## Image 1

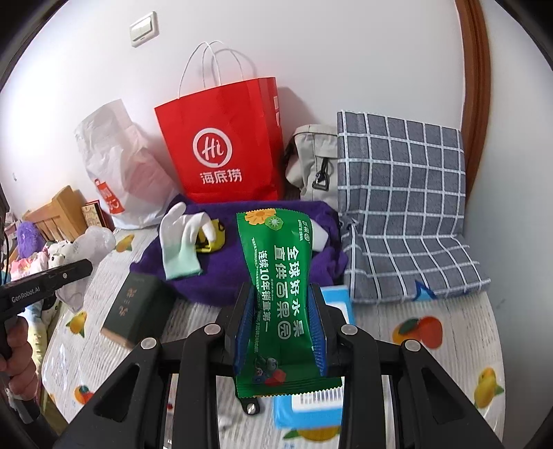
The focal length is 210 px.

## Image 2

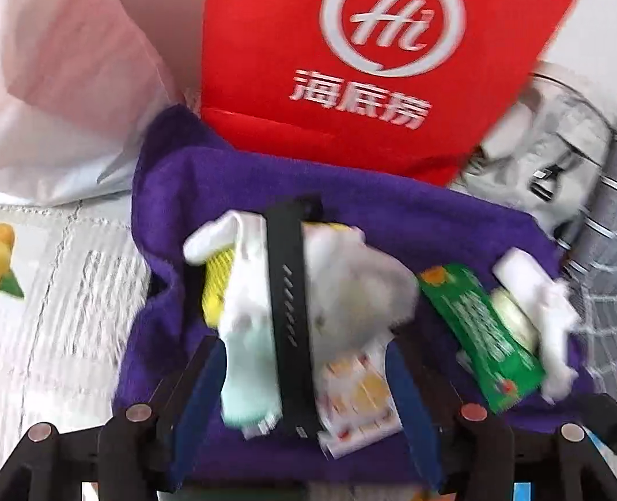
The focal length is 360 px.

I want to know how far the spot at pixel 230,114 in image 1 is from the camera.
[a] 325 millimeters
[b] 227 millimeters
[a]
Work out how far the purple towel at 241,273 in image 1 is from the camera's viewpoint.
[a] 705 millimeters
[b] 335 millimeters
[b]
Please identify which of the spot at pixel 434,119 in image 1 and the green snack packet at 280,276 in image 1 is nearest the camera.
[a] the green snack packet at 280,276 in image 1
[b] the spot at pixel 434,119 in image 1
[a]
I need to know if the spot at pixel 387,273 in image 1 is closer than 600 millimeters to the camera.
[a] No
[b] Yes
[b]
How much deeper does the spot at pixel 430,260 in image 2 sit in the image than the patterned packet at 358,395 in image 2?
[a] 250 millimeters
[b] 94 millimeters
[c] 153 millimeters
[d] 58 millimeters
[b]
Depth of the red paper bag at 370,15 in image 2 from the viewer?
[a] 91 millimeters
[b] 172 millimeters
[b]
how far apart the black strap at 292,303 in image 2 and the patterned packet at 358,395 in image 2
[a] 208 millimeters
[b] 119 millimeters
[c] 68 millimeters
[c]
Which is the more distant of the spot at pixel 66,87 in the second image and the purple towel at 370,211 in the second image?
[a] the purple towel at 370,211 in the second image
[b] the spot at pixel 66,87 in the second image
[a]
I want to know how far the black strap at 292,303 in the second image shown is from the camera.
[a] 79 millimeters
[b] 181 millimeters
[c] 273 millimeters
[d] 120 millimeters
[b]
